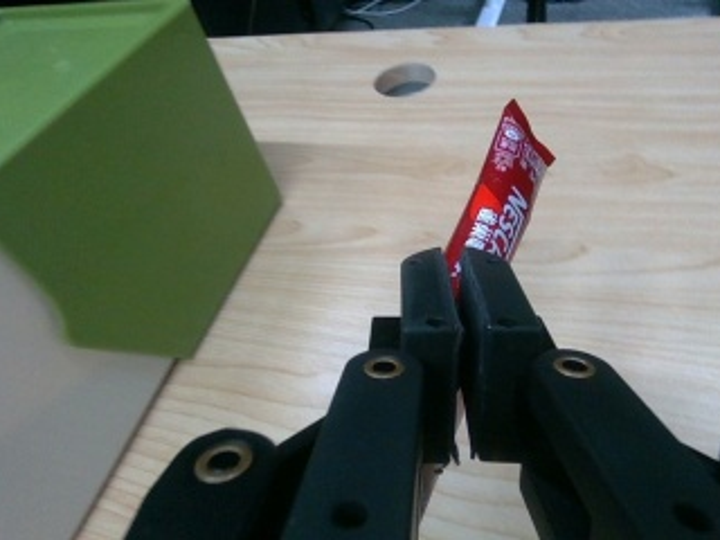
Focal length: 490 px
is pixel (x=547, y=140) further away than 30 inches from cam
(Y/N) N
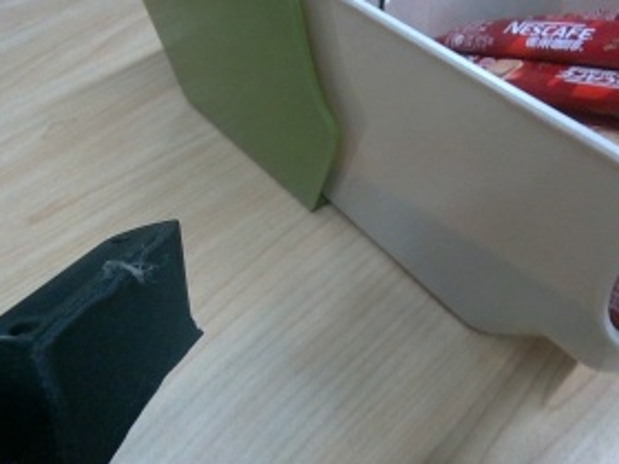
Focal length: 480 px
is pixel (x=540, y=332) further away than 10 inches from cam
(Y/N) N
